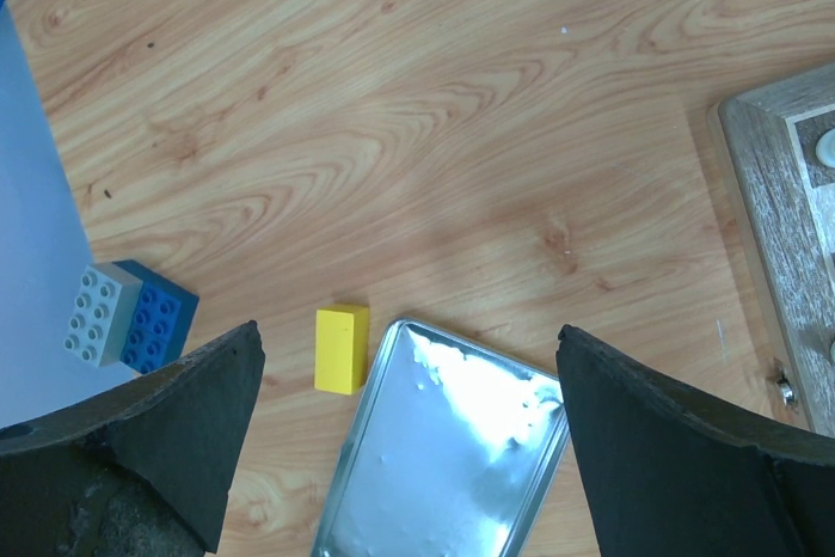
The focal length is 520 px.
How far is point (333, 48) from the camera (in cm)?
31.4
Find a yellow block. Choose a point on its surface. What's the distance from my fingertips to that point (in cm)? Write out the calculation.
Where the fingertips would meet: pixel (409, 335), depth ≈ 14.9 cm
Yellow block: pixel (343, 320), depth ≈ 30.4 cm
Forward = object depth − fingertip depth = 30.4 − 14.9 = 15.5 cm
Right of the fingertips ≈ -4.0 cm
Down from the fingertips ≈ 1.0 cm
Distance = √(forward² + right² + down²) = √(15.5² + (-4.0)² + 1.0²) = 16.0 cm
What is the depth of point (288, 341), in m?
0.345
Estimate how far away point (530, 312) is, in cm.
29.8
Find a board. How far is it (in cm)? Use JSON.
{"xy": [817, 213], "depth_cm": 23.1}
